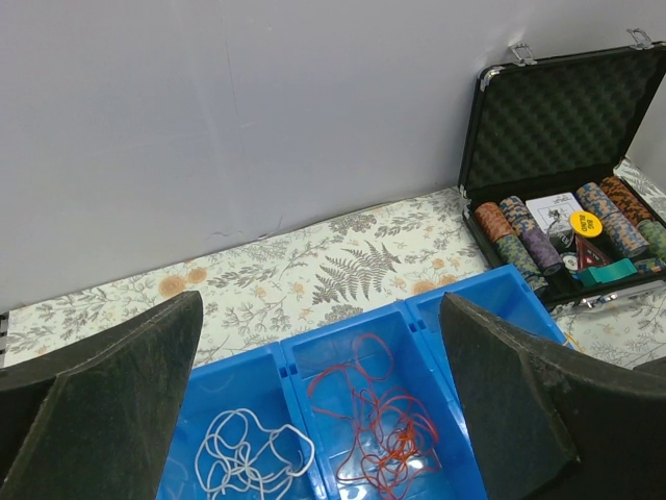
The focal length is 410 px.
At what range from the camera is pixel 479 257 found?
65.0 centimetres

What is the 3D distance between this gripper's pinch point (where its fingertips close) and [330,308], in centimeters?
45.6

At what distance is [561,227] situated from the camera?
0.649 metres

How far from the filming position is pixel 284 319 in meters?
0.592

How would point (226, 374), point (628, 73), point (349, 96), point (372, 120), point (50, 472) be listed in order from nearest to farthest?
1. point (50, 472)
2. point (226, 374)
3. point (349, 96)
4. point (372, 120)
5. point (628, 73)

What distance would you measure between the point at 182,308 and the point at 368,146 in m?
0.507

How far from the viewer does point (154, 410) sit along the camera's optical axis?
0.109 meters

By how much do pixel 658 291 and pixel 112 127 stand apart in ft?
2.552

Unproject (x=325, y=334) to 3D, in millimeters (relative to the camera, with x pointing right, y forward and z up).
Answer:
(0, 456, -90)

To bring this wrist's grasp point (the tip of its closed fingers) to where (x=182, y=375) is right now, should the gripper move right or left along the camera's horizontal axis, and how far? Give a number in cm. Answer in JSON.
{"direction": "left", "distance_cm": 4.4}

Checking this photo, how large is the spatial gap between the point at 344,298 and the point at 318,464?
268mm

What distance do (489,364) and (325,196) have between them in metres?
0.558

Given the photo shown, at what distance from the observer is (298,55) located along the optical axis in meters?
0.447

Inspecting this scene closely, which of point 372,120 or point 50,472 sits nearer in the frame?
point 50,472

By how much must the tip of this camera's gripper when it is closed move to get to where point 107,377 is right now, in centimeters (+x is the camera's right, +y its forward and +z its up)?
(-4.4, -6.4, -0.8)

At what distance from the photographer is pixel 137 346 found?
0.324ft

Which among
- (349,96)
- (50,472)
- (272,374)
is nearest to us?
(50,472)

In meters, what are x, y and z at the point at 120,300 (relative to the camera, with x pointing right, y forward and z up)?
(-0.308, 0.612, -0.070)

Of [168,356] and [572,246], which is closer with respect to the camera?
[168,356]

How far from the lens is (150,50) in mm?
390

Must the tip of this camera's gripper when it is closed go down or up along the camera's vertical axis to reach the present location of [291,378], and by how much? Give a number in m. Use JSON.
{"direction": "down", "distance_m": 0.113}

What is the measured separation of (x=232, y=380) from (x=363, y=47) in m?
0.409

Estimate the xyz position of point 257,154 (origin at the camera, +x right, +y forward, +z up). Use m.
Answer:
(-0.088, 0.533, 0.129)

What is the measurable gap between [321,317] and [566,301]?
1.126ft

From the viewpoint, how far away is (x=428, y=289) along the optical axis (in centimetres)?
61.8

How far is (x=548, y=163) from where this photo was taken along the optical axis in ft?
2.228

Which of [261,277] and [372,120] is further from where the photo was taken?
[261,277]
